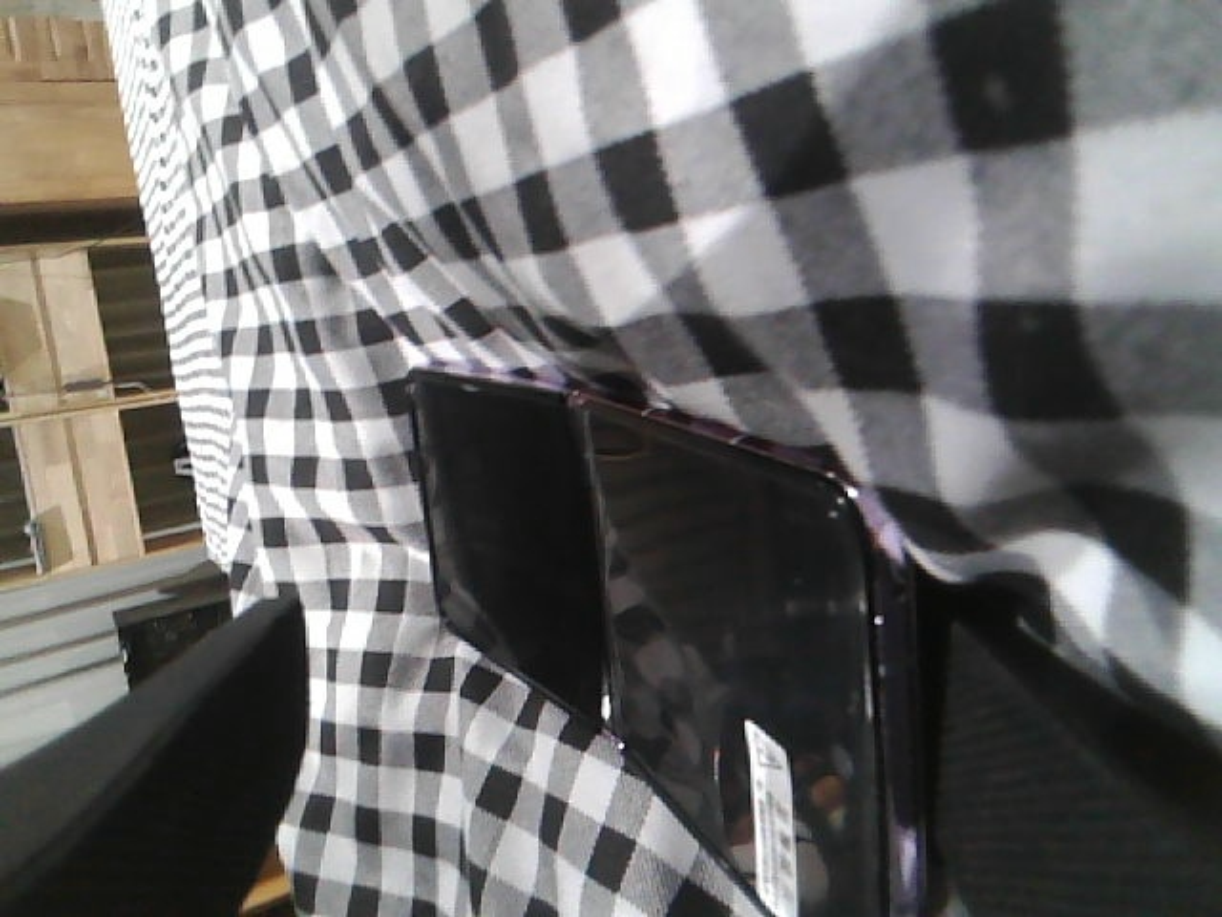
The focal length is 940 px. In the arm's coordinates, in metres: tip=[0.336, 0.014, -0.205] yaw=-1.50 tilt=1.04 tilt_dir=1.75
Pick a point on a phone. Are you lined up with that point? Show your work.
Phone: pixel (745, 669)
Going straight down, the gripper lands at: (756, 611)
Offset right in the image ~ 0.000 m
Offset up in the image ~ -0.009 m
Image right, in the arm's axes = (cos(yaw), sin(yaw)) = (cos(-1.50), sin(-1.50)) = (0.071, -0.997)
Image up, in the arm's axes = (-sin(yaw), cos(yaw)) = (0.997, 0.071)
Move = offset right * image right + offset up * image up = 0.000 * (0.071, -0.997) + (-0.009) * (0.997, 0.071) = (-0.009, -0.001) m
Goal = tip + move = (0.336, 0.014) + (-0.009, -0.001) = (0.327, 0.013) m
Length of the move = sqrt((-0.009)**2 + (-0.001)**2) = 0.009 m
Lined up (within 0.02 m)? 0.009 < 0.02, so yes
